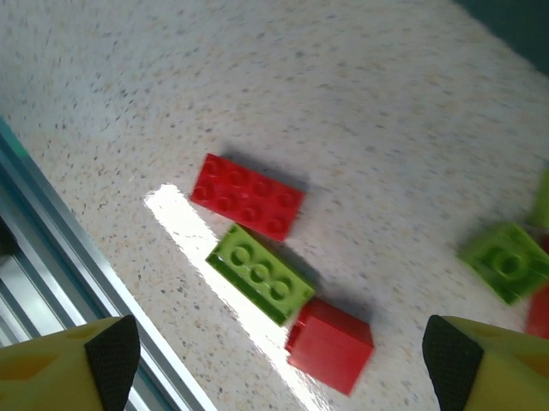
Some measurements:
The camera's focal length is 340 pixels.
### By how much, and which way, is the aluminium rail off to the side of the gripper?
Left 15.0 centimeters.

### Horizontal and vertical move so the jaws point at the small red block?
Right 2.8 centimeters; down 7.3 centimeters.

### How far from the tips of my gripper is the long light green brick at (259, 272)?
~11.6 centimeters.

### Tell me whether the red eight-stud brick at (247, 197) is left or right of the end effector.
Left.

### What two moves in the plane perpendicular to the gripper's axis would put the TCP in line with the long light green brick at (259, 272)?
Left 1.2 centimeters; down 5.5 centimeters.

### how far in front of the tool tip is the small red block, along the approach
~6.0 centimeters.

